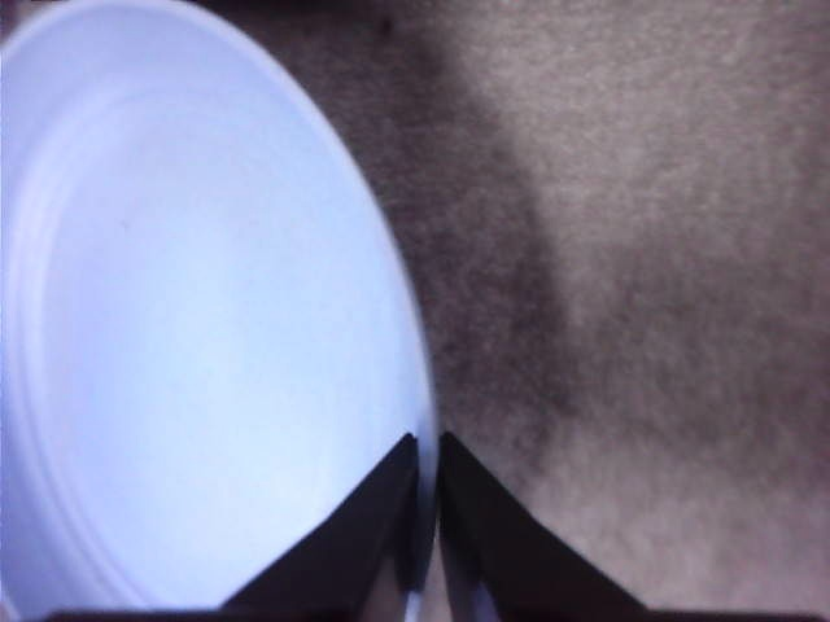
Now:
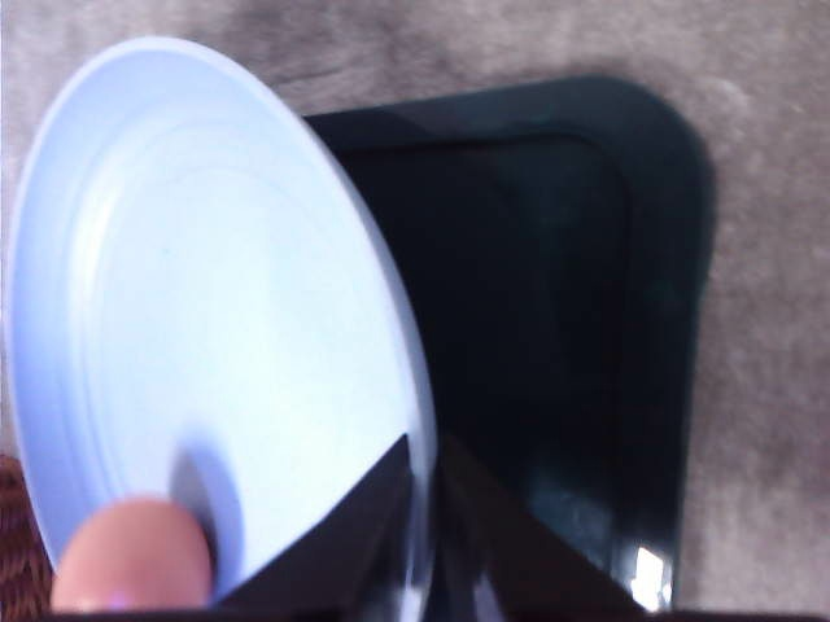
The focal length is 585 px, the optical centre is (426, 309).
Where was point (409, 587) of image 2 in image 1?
moved
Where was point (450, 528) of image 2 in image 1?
on the gripper
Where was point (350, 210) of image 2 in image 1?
moved
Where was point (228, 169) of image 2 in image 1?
out of view
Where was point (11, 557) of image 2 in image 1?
out of view
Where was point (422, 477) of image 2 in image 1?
moved
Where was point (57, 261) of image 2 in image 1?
out of view
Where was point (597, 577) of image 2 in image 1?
on the gripper
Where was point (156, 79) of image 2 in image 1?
out of view
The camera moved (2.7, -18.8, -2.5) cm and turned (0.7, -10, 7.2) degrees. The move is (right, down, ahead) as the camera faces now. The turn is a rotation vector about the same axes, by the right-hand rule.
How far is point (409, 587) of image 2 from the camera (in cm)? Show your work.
In image 1: it moved, so can't triangulate
Depth by eye ≈ 10.3 cm
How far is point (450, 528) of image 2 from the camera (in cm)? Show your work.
In image 1: it moves with the camera, so can't triangulate
Depth by eye ≈ 9.7 cm
